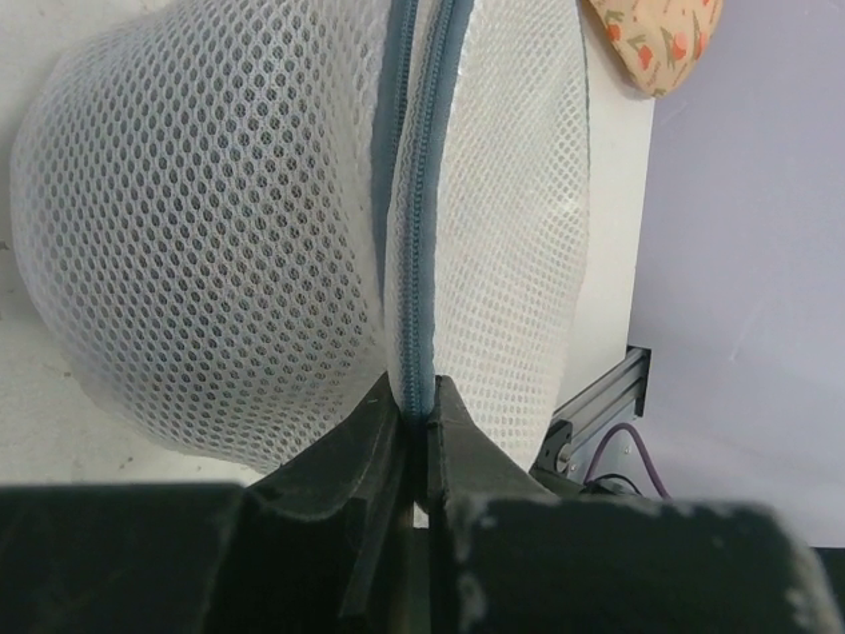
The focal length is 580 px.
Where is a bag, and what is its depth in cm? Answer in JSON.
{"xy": [299, 156], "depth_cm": 13.0}
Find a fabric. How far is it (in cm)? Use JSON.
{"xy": [661, 26], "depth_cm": 45.9}
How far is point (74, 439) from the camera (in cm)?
21.6
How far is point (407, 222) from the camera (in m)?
0.11
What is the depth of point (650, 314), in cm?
69.8
